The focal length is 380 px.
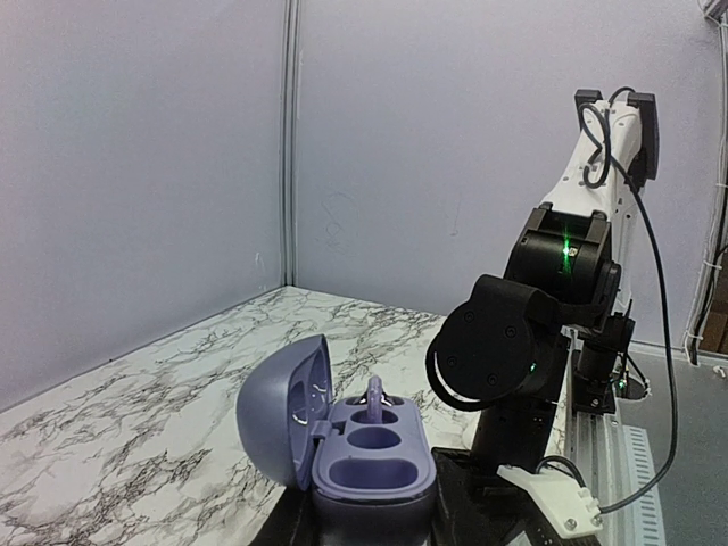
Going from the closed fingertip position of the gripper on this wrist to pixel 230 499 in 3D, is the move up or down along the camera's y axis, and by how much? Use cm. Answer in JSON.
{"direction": "down", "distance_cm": 17.0}

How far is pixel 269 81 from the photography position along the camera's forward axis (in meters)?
0.860

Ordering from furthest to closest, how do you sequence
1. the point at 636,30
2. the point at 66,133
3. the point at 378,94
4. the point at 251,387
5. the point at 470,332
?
1. the point at 378,94
2. the point at 636,30
3. the point at 66,133
4. the point at 470,332
5. the point at 251,387

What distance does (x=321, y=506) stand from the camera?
7.1 cm

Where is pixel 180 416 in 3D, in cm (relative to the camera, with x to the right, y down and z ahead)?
(-25.7, 18.4, 45.2)

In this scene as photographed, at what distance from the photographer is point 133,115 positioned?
0.567 meters

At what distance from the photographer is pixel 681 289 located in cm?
61.3

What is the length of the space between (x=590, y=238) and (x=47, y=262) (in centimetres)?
72.2

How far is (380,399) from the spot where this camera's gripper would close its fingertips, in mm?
26

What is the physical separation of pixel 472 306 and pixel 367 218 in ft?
2.370

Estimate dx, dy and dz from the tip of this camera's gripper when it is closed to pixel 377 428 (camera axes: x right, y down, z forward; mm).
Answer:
(1, -14, 5)

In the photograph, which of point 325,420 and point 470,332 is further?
point 470,332

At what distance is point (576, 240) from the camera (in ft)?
0.832

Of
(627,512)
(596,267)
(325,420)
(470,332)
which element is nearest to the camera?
(325,420)

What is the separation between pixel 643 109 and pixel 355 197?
27.29 inches

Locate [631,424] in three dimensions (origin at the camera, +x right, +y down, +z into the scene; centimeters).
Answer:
(37.0, 20.5, 43.2)

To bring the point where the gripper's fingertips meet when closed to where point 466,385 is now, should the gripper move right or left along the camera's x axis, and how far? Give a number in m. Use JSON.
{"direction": "right", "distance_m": 0.052}

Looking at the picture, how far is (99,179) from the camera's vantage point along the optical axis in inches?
21.09

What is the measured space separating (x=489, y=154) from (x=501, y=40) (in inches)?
9.98

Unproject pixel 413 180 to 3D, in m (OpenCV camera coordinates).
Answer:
(0.096, -0.225, 0.841)

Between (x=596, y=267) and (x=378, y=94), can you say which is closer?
(x=596, y=267)

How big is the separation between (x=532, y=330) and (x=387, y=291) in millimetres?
726

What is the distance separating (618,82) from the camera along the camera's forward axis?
581 mm

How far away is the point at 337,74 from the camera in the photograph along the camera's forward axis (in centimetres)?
85.6

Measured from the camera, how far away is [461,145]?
770mm

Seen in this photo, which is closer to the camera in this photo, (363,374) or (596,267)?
(596,267)

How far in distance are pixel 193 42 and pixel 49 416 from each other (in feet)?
2.424
